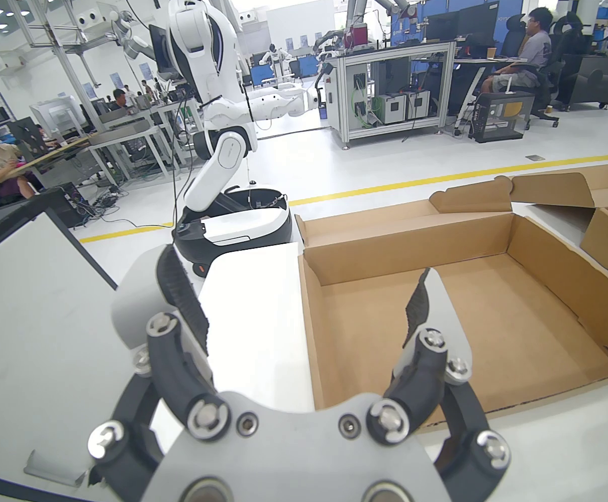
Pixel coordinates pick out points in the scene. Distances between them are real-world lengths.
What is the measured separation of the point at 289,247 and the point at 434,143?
2844 millimetres

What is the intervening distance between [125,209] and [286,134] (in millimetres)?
2475

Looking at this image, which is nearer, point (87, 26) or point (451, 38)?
point (451, 38)

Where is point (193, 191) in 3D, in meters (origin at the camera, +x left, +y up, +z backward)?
(0.609, 0.330, -1.306)

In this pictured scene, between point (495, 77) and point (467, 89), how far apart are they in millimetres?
289

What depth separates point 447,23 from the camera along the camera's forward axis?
8.149 feet

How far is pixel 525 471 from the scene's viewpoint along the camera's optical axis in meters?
0.17

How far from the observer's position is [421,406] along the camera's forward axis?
0.07 metres

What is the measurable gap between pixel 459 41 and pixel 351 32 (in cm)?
112.2

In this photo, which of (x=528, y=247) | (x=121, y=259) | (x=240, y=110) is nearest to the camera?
(x=528, y=247)

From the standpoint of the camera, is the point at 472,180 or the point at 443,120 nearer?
the point at 472,180

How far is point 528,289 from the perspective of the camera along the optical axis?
1.006ft

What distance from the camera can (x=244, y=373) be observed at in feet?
0.95

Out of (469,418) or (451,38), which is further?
(451,38)

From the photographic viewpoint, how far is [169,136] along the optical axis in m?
3.22

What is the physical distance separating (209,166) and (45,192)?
2.65m

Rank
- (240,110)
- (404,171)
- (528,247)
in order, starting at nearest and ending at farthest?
(528,247) → (240,110) → (404,171)

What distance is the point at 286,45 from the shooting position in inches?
166.03

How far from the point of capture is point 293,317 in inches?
13.53

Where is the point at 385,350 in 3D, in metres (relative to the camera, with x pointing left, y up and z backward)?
(-0.094, -0.115, -0.275)

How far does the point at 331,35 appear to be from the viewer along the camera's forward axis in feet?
11.07

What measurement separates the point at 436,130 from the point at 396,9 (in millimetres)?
1401

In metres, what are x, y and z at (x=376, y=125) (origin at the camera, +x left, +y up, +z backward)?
(-0.884, 1.529, -2.941)
